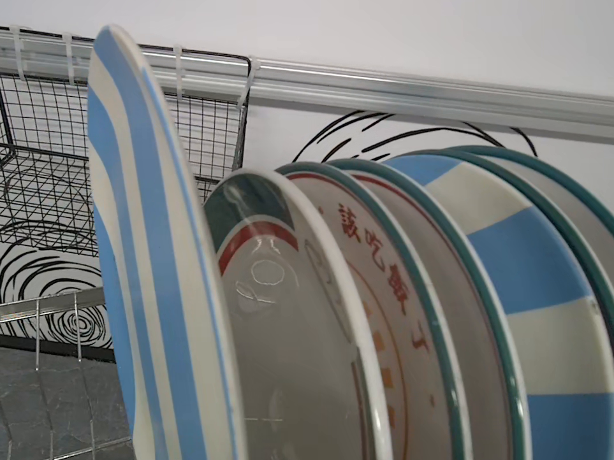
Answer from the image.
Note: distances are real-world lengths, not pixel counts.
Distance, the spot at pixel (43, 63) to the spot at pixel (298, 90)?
about 25.5 cm
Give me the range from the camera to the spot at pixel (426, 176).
about 20.5 cm
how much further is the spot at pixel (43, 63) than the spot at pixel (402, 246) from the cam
about 25.3 cm
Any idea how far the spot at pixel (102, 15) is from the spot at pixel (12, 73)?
about 10.8 cm
